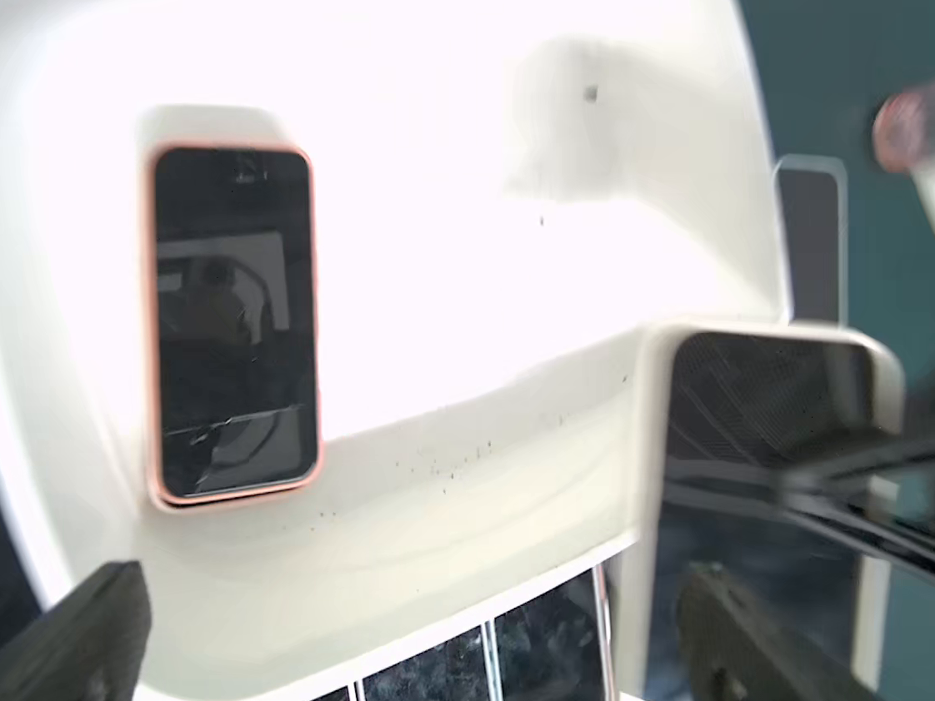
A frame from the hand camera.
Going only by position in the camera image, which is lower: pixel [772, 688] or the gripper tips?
pixel [772, 688]

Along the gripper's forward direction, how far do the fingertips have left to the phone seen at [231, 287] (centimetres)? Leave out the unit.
15.9

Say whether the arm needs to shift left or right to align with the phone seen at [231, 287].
left

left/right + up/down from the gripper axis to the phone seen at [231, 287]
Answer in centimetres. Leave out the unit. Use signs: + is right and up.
[-8.1, -2.6]

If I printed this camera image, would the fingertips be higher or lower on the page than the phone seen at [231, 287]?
lower

